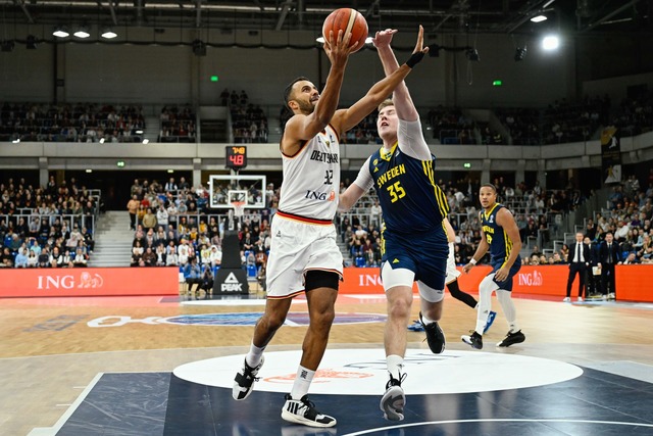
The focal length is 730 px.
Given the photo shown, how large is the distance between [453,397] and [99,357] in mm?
4436

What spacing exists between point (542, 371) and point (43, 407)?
4225mm

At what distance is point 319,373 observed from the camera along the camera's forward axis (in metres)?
6.56

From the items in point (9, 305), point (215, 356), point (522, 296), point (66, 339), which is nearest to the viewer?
point (215, 356)

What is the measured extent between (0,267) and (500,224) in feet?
62.3

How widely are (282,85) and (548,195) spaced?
47.2 feet

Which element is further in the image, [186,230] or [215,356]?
[186,230]

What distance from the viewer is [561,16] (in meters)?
32.5

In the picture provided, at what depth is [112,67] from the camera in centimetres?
3631

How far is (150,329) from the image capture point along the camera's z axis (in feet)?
37.7

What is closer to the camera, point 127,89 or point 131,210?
point 131,210

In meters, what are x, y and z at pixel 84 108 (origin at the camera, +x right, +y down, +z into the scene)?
(-11.60, -5.22, 34.88)

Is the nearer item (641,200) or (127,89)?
(641,200)

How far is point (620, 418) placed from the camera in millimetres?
4590

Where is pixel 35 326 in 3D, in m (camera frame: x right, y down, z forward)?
(-5.03, 1.87, 12.58)

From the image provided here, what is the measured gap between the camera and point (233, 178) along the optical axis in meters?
20.7

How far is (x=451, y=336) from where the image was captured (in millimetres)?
10117

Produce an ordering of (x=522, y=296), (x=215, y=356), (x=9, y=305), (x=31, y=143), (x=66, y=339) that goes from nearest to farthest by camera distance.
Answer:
(x=215, y=356) < (x=66, y=339) < (x=9, y=305) < (x=522, y=296) < (x=31, y=143)

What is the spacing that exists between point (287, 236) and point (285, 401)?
1173 mm

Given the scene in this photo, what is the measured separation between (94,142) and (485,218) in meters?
27.2

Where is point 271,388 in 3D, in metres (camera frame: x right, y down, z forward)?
(-0.44, 1.37, 5.87)

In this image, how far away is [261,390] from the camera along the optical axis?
5773 millimetres

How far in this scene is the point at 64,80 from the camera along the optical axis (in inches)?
1412
